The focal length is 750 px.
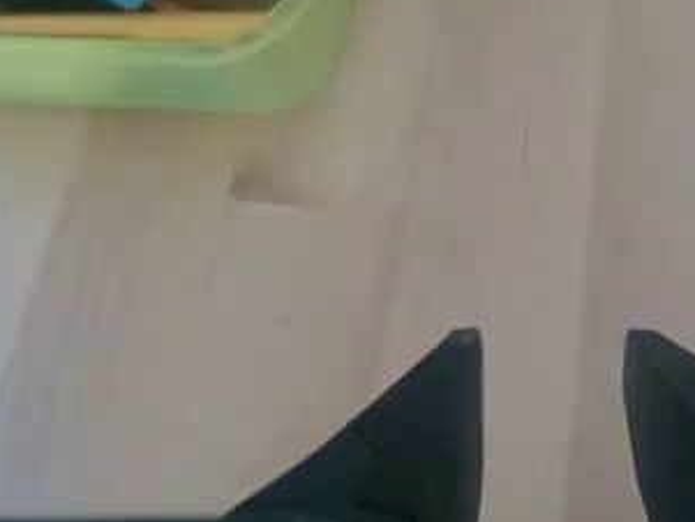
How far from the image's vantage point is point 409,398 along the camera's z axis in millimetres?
81

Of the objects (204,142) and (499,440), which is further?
(204,142)

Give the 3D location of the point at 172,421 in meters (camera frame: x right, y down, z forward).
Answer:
(-0.041, 0.038, 0.191)

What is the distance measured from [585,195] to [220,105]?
99 millimetres

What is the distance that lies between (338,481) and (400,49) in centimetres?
16.4

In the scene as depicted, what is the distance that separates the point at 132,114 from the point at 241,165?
3.8 cm

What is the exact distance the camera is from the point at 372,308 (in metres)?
0.187

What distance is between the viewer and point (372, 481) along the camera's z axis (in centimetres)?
6.4

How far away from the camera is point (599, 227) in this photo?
17.8cm

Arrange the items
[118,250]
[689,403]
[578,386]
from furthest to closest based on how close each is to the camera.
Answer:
[118,250] > [578,386] > [689,403]

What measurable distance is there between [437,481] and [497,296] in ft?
0.386

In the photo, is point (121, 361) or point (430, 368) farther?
point (121, 361)

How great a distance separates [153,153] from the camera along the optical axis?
0.714 feet

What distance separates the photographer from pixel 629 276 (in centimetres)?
17.2

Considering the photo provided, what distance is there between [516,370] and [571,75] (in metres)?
0.081

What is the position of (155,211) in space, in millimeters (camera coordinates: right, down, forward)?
(-49, -13, 211)

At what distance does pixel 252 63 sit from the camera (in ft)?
0.619

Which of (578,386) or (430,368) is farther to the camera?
(578,386)

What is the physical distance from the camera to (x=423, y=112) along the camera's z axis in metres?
0.200

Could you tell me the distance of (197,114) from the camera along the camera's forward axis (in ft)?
0.717

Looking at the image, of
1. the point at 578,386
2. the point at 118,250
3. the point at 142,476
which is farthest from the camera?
the point at 118,250

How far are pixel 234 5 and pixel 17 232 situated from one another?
84mm

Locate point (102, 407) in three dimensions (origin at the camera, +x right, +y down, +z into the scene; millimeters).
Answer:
(-58, 36, 198)
